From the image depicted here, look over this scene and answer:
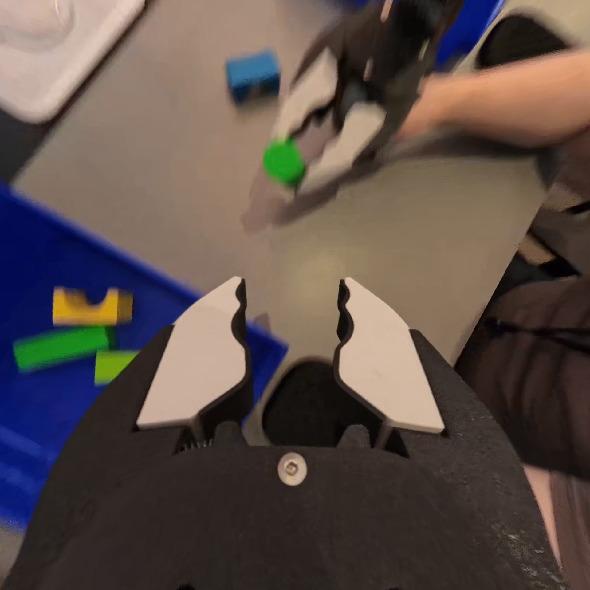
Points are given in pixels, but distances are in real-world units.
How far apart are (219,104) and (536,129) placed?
392 millimetres

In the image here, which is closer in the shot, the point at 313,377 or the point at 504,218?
the point at 313,377

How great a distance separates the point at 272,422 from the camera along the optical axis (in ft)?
0.95

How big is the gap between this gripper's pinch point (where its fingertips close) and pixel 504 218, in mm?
381

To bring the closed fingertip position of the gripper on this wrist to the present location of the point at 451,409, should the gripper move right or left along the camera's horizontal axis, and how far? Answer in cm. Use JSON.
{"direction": "right", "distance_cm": 4.2}

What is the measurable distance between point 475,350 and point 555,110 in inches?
13.66

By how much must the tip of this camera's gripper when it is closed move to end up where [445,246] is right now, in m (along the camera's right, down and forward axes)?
(0.209, -0.059, 0.197)

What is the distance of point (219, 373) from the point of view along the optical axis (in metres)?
0.07

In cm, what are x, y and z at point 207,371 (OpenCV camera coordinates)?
(-2.6, 2.3, 7.4)

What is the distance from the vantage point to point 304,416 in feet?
0.96

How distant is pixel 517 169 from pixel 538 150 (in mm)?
48

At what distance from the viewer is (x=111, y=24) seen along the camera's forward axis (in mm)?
295

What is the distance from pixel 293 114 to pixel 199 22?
246mm

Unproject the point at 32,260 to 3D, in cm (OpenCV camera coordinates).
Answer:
(-28.0, -3.7, 26.5)

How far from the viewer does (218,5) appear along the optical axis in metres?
0.32

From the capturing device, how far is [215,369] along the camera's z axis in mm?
75

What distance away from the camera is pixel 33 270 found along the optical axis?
0.27 metres

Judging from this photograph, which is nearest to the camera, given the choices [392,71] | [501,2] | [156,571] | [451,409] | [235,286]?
[156,571]

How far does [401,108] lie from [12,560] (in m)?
0.59

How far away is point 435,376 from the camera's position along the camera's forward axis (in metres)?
0.07

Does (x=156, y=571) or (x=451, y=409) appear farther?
(x=451, y=409)

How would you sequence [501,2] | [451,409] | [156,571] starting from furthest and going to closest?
1. [501,2]
2. [451,409]
3. [156,571]

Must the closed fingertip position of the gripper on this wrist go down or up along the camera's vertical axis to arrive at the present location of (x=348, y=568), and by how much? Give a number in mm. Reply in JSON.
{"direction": "down", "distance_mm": 50}

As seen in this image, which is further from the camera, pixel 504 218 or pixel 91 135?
pixel 504 218

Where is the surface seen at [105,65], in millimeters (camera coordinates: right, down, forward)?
(-227, -274, 296)

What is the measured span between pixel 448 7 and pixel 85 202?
1.227 feet

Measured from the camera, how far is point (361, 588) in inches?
1.44
